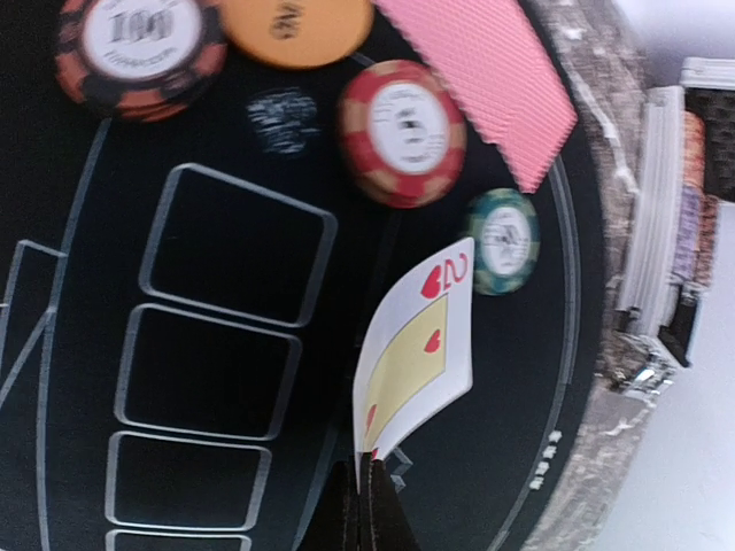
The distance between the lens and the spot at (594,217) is 19.4 cm.
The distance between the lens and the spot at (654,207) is 22.2 cm.
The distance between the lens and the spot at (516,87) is 14.6 cm.
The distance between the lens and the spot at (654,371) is 24.6 cm.
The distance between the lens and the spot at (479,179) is 13.9 cm.
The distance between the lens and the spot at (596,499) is 30.0 cm.
